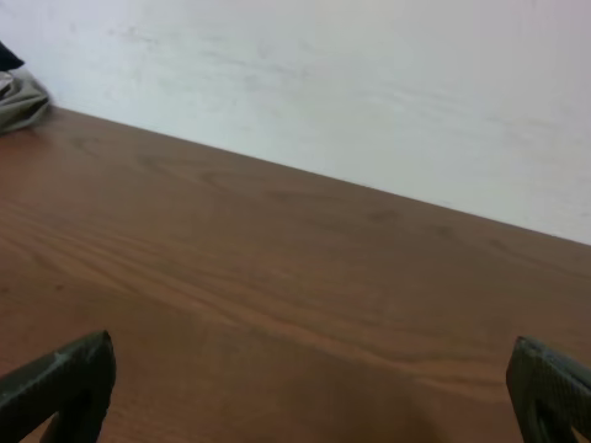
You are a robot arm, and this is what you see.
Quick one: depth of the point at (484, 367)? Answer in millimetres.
333 millimetres
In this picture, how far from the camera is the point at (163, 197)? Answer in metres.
0.487 metres
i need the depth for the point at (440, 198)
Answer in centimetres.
58.6 centimetres
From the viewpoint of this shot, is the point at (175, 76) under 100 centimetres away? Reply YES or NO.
YES
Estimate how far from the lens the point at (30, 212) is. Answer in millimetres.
420 millimetres
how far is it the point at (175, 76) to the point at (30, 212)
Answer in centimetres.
29.7 centimetres
